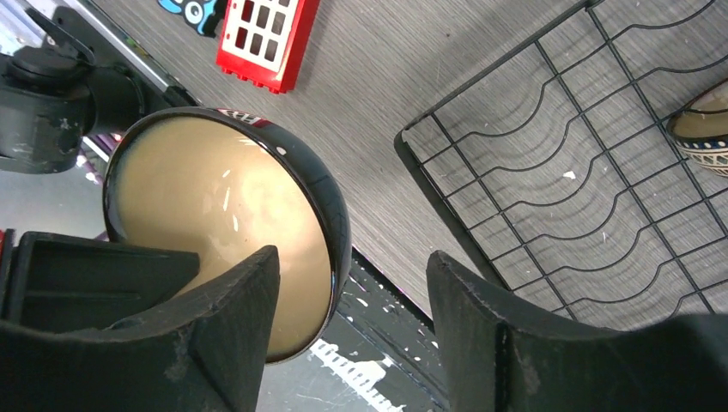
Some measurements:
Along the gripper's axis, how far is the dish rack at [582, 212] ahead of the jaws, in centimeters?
Something like 11.0cm.
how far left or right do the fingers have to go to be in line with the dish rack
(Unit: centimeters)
Maybe 18.6cm to the right.
